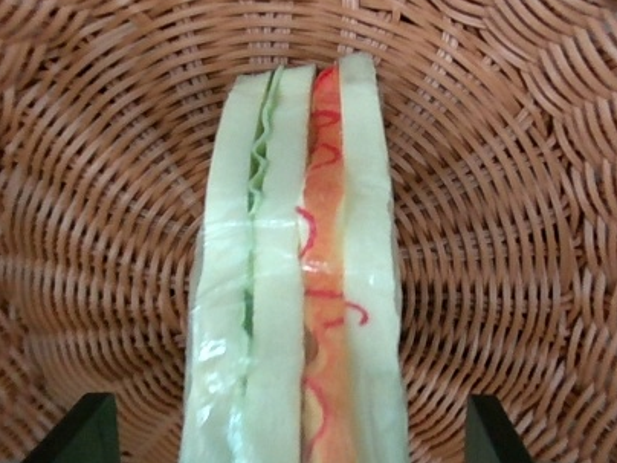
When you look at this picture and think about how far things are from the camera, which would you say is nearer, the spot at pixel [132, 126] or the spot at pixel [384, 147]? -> The spot at pixel [384, 147] is closer.
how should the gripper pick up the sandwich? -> gently, by its sides, without squeezing hard
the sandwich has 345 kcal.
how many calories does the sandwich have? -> 345 kcal
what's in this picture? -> a sandwich with green and orange fillings, apparently in clear wrap, lies in a brown woven basket with dark gripper tips at the bottom corners.
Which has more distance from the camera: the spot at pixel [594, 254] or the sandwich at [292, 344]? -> The spot at pixel [594, 254].
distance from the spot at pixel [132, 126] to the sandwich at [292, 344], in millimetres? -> It's about 114mm.
